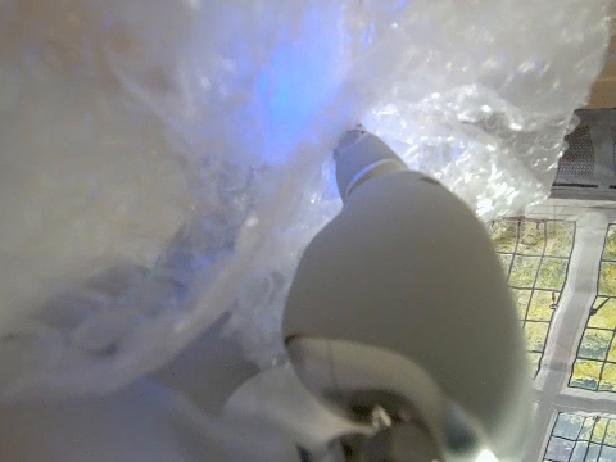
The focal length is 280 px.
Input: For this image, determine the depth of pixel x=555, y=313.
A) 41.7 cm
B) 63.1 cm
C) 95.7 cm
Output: B
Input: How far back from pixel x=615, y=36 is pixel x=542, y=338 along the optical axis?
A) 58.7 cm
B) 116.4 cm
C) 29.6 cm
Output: C
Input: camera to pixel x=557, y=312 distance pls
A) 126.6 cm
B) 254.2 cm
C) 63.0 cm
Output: C
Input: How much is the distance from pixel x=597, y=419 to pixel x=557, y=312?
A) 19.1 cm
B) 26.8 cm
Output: B
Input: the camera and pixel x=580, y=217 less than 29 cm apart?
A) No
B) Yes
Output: A
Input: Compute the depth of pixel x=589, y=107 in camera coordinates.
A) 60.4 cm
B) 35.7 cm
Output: A
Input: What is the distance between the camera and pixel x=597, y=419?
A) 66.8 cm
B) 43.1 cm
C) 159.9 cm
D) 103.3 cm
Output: A
